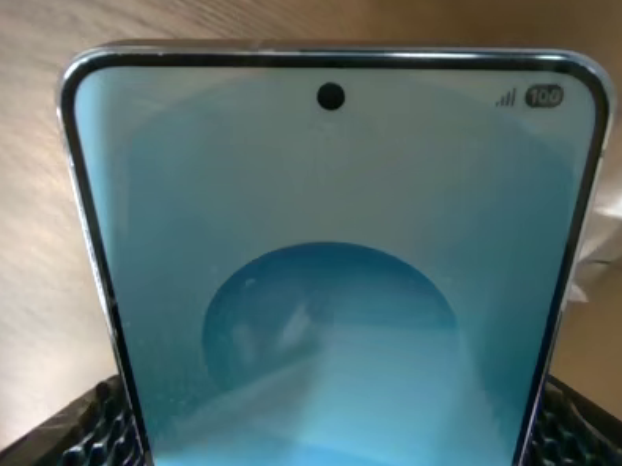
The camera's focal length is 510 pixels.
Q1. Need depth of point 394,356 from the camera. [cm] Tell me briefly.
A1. The camera is separated from point 394,356 by 8.0 cm.

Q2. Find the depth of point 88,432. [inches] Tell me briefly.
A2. The camera sees point 88,432 at a depth of 3.1 in.

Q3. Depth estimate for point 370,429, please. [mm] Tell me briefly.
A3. From the viewpoint of this photo, point 370,429 is 88 mm away.

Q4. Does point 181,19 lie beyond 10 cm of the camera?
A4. Yes

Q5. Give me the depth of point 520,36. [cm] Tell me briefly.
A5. Measured from the camera, point 520,36 is 21.1 cm away.

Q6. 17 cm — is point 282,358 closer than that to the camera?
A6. Yes

